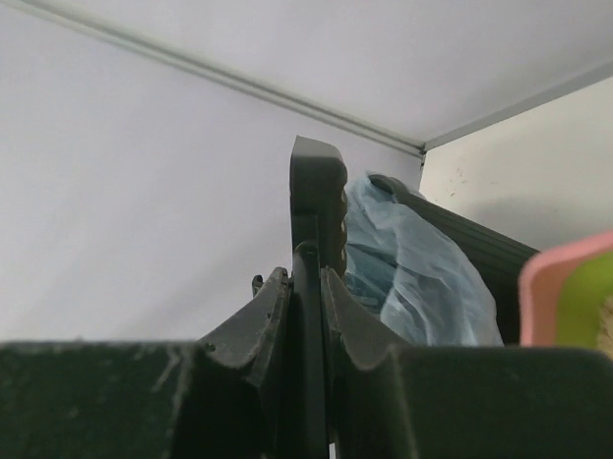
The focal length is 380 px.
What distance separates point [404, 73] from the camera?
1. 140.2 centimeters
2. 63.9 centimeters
2
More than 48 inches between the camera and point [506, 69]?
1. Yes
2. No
2
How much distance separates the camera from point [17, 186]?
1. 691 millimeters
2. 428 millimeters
1
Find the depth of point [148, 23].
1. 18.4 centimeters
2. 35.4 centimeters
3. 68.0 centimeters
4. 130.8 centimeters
3
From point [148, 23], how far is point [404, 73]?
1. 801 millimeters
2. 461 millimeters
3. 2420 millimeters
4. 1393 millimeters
2
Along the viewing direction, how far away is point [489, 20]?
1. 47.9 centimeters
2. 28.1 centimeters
1
